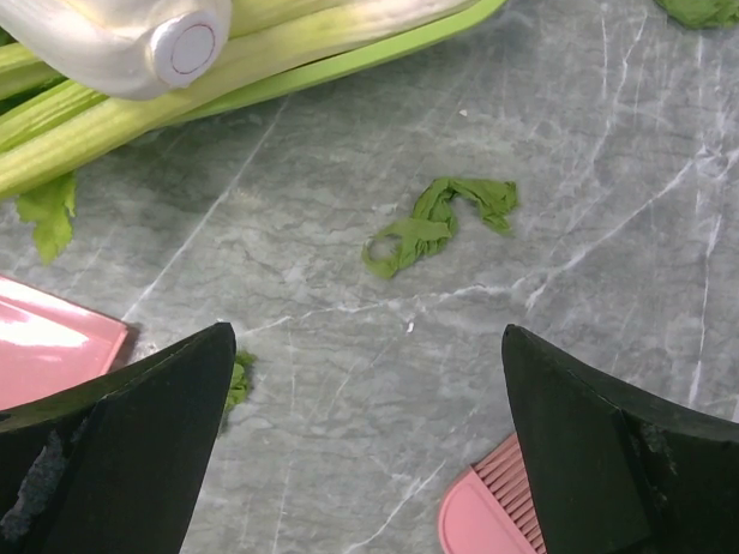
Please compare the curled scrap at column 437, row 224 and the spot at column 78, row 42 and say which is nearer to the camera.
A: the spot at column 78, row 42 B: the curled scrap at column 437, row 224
A: the spot at column 78, row 42
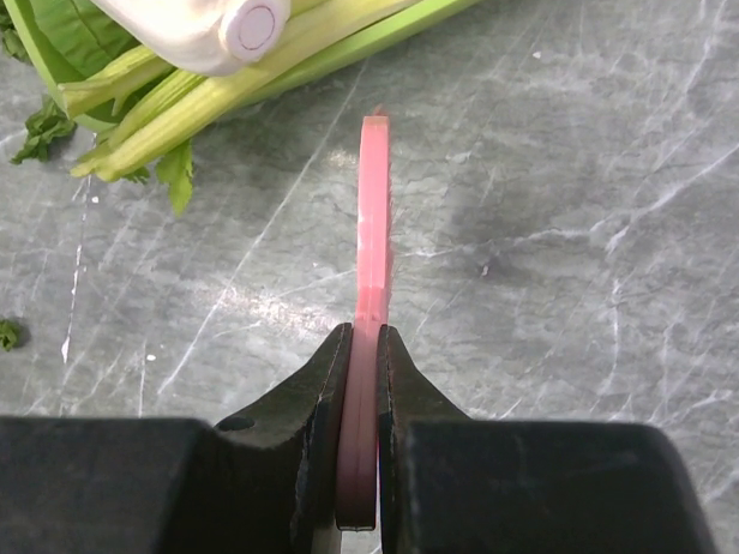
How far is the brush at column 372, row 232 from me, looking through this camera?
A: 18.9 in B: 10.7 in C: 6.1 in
C: 6.1 in
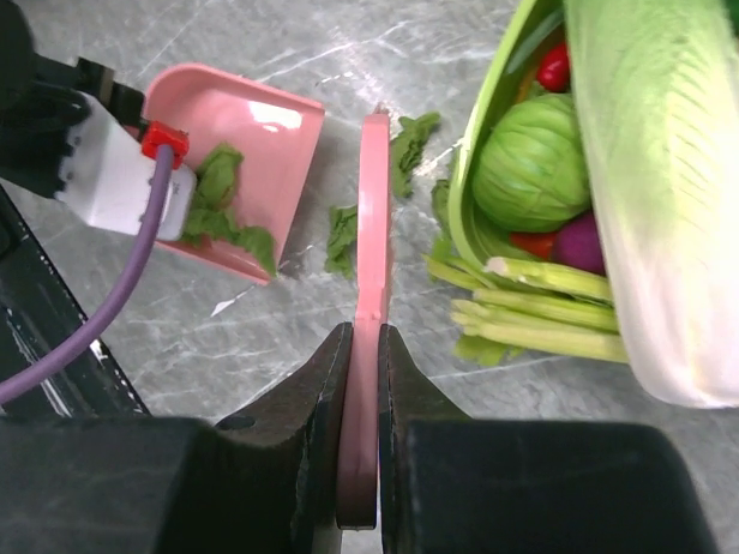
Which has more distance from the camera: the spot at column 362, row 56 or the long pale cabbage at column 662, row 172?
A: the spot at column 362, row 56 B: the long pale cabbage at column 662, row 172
A: the spot at column 362, row 56
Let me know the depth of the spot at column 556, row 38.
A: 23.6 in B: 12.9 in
B: 12.9 in
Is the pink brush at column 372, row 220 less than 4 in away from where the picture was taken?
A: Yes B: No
B: No
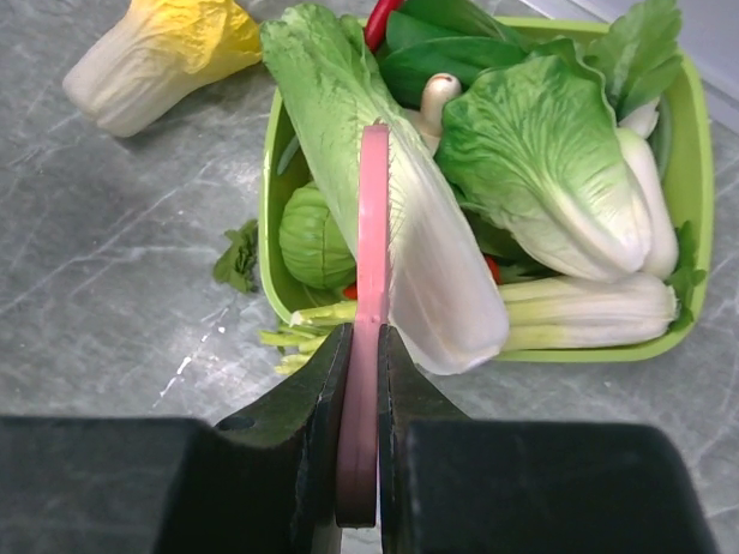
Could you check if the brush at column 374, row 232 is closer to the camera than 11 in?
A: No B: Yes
B: Yes
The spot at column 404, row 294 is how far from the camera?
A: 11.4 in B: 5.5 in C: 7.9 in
A: 11.4 in
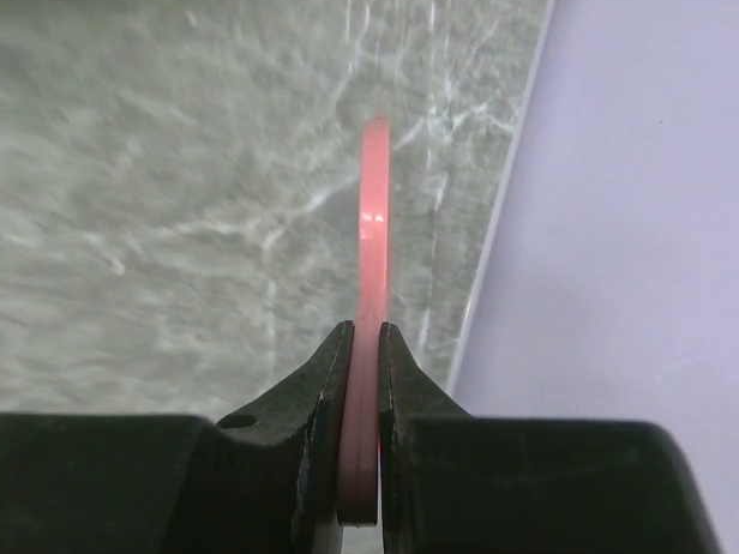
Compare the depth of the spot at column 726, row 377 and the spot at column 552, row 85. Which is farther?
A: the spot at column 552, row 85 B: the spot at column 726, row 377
A: the spot at column 552, row 85
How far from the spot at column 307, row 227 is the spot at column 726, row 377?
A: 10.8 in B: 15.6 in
A: 10.8 in
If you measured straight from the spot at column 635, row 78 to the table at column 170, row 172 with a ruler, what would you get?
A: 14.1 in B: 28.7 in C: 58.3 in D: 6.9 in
A: 14.1 in
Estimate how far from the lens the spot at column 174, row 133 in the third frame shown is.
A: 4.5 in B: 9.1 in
B: 9.1 in
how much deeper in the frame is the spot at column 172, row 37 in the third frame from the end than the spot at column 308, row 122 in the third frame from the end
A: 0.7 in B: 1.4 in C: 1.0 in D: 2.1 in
D: 2.1 in
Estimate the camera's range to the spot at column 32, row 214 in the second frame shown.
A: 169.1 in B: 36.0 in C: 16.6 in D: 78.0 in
C: 16.6 in
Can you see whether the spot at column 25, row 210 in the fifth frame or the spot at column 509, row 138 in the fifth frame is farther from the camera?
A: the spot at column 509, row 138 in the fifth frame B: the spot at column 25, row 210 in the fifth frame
A: the spot at column 509, row 138 in the fifth frame
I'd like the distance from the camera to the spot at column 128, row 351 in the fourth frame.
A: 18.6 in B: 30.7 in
A: 18.6 in
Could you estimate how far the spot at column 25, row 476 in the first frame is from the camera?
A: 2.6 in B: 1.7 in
A: 2.6 in
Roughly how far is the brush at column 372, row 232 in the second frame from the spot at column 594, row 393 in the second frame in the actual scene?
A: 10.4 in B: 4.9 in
A: 10.4 in
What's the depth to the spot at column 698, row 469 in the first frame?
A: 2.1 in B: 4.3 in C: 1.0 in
A: 2.1 in
